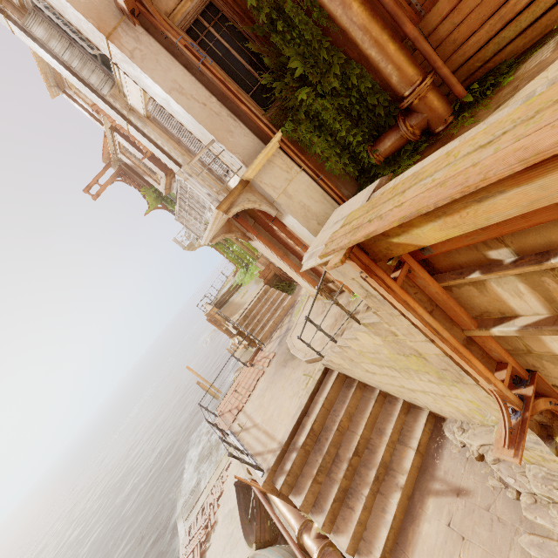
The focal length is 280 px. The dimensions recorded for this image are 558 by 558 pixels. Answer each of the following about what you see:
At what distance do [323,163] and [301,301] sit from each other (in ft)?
22.3

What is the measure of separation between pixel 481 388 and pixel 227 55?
8.29 meters

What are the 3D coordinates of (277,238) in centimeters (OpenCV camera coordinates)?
(-4, -134, 924)

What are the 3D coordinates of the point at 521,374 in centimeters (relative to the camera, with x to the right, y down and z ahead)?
(262, 103, 302)

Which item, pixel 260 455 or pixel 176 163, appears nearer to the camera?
pixel 260 455

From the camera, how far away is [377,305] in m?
3.04

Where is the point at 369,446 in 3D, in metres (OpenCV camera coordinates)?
(1.91, 3.55, 5.90)

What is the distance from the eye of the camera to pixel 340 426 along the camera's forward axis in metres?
6.32

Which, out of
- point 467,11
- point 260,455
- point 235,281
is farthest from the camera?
point 235,281

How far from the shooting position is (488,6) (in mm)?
4461

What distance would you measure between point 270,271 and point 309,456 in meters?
9.91

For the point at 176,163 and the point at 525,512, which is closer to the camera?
the point at 525,512

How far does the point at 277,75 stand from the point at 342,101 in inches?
76.6

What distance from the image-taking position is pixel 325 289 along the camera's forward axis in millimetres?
9875

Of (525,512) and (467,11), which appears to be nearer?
(525,512)

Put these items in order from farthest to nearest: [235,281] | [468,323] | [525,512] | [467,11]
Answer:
[235,281] → [467,11] → [525,512] → [468,323]

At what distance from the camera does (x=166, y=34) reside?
5.85m

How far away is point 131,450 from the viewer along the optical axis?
5650 centimetres

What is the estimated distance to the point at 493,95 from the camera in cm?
447

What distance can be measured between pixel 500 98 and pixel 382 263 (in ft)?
12.5

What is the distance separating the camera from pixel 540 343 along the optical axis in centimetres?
270

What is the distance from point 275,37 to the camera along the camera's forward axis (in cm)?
582

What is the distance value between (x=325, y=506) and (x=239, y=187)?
22.8 feet
